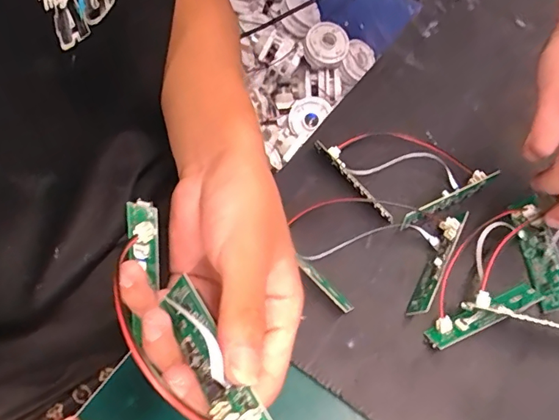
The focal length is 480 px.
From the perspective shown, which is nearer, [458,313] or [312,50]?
[458,313]

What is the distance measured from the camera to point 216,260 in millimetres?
217

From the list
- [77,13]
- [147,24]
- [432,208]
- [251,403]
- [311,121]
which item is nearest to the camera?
[251,403]

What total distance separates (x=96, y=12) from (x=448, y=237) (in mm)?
261

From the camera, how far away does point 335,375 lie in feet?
0.986

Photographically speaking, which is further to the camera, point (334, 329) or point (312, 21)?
point (312, 21)

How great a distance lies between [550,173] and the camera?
28.7 centimetres

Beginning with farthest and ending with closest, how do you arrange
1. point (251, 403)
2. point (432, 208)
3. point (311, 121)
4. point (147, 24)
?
point (311, 121) → point (432, 208) → point (147, 24) → point (251, 403)

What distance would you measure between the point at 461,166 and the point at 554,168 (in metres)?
0.079

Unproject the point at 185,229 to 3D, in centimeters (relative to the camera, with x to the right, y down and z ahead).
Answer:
(-5.1, 1.0, 26.1)

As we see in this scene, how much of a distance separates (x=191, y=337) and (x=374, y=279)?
159 millimetres

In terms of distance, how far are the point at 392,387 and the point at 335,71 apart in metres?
0.606

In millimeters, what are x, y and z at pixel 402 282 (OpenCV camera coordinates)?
(84, 49, 328)

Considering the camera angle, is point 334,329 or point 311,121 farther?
point 311,121

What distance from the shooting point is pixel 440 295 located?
309mm

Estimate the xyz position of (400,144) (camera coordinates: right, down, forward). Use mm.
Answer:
(94, -51, 374)

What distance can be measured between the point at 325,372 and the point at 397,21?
0.655 metres

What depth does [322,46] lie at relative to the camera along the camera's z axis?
759 millimetres

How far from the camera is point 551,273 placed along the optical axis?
0.314 metres

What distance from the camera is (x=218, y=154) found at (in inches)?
10.22

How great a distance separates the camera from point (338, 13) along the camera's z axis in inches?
32.06

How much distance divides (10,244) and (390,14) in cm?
70.9

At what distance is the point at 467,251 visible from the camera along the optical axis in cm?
33.2
